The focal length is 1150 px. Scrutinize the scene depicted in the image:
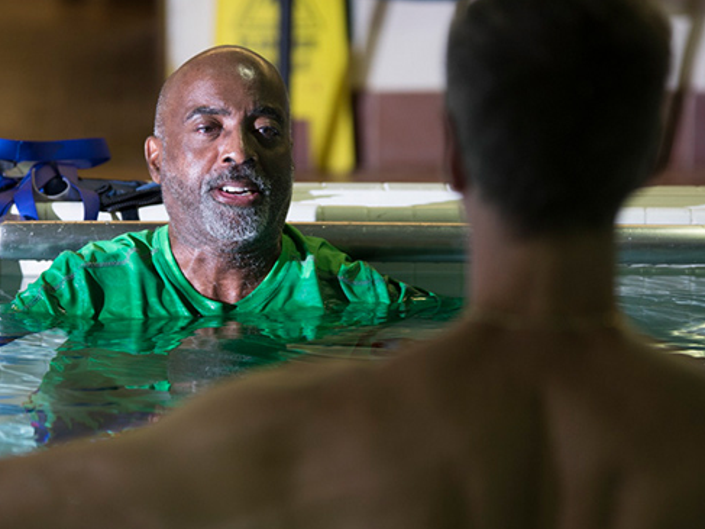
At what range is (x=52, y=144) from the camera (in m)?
3.17

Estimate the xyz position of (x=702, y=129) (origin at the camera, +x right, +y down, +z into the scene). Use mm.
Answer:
(1710, -661, 5775)

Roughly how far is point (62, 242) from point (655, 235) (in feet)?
4.56

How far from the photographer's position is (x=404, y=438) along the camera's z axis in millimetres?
690

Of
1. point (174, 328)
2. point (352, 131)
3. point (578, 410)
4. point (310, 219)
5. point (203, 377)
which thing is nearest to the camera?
point (578, 410)

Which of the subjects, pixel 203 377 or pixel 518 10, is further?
pixel 203 377

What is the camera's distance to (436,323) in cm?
244

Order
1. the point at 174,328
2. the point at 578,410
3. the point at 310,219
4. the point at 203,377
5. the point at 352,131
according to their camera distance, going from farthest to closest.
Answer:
the point at 352,131, the point at 310,219, the point at 174,328, the point at 203,377, the point at 578,410

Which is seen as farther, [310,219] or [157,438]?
[310,219]

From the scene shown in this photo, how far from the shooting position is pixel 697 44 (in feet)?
18.8

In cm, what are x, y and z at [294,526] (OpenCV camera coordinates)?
(-4, 16, 71)

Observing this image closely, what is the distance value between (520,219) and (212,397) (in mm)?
223

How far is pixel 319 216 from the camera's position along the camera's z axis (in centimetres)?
316

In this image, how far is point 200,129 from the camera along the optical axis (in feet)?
7.52

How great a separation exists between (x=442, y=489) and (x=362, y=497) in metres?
0.05

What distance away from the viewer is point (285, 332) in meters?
2.31

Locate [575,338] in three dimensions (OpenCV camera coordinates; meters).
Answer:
(0.14, 0.05, 0.72)

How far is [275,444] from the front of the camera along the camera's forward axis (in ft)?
2.28

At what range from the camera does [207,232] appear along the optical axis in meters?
2.30

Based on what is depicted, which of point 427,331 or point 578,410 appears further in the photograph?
point 427,331

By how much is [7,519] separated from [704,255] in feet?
7.61

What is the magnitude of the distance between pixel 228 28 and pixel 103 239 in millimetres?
2891

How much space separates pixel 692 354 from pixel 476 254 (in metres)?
1.58
